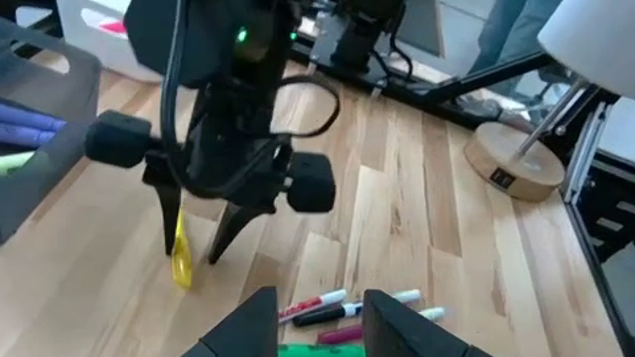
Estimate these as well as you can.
### Would moving the gripper 0.4 metres in its pointing direction leave it still before the red marker seen at (332, 298)? (yes/no)
no

### The gripper needs to line up with the red marker seen at (332, 298); what side-to-side move does that take?
right by 0.027 metres

